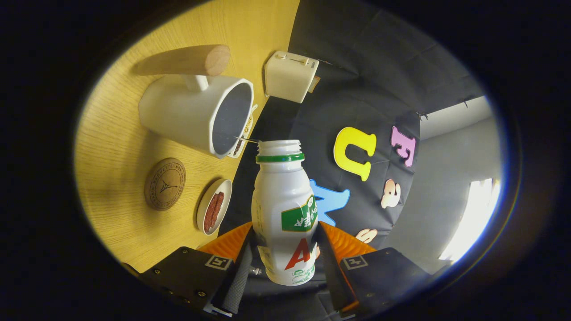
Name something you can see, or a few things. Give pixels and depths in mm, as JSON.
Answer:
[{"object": "white bottle", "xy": [284, 209], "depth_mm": 99}]

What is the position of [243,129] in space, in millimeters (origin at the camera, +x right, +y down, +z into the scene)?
(-60, -54, 179)

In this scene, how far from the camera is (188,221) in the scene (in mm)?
287

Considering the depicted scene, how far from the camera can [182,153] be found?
8.26 inches

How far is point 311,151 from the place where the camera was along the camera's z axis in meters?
0.847

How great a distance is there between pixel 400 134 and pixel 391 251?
1.382 metres

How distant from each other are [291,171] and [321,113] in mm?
887

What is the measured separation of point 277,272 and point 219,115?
0.687 ft

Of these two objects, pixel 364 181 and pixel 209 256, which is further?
pixel 364 181

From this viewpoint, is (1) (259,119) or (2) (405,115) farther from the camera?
(2) (405,115)

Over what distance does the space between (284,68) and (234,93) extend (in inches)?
17.71

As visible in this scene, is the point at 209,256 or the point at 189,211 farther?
the point at 189,211

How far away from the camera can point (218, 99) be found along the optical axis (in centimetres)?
9.3

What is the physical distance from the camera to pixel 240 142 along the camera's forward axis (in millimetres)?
498

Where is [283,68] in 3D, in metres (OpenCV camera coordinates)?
(-0.022, -0.428, 0.442)

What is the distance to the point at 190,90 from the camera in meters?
0.087

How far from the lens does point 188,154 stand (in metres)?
0.235

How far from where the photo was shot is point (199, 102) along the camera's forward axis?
9.1 cm
